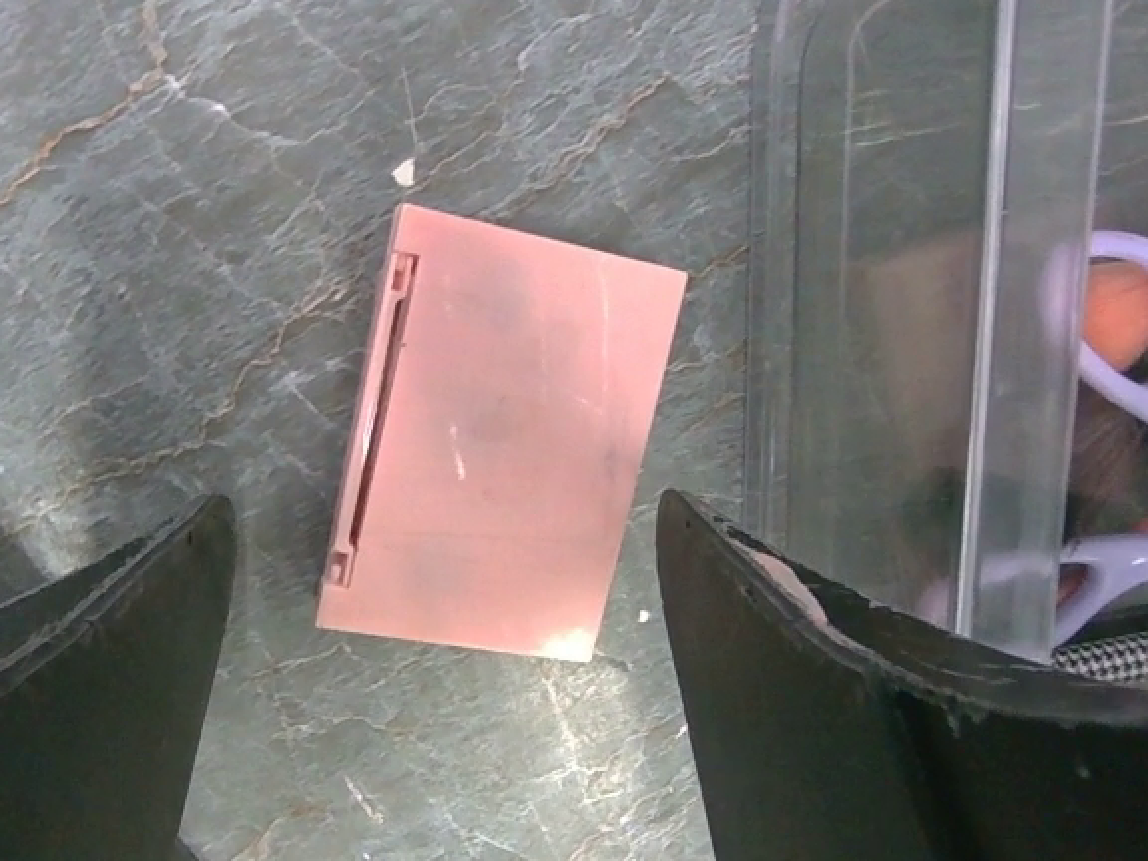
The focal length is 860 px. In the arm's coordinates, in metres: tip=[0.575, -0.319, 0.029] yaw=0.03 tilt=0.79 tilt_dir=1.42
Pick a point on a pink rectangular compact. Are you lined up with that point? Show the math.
Pink rectangular compact: at (523, 321)
Going straight down, the gripper lands at: (440, 512)
Error right in the picture ~ 0.013 m
Error up in the picture ~ 0.033 m
Picture right, in the arm's axes = (cos(yaw), sin(yaw)) = (cos(0.03), sin(0.03)) = (1.000, 0.030)
Picture up, in the arm's axes = (-sin(yaw), cos(yaw)) = (-0.030, 1.000)
Move = error right * picture right + error up * picture up = 0.013 * (1.000, 0.030) + 0.033 * (-0.030, 1.000) = (0.012, 0.033) m
Target = tip + move = (0.575, -0.319) + (0.012, 0.033) = (0.587, -0.286) m
Distance to move = sqrt(0.012**2 + 0.033**2) = 0.035 m
Lined up (within 0.02 m)? 0.035 >= 0.02, so no
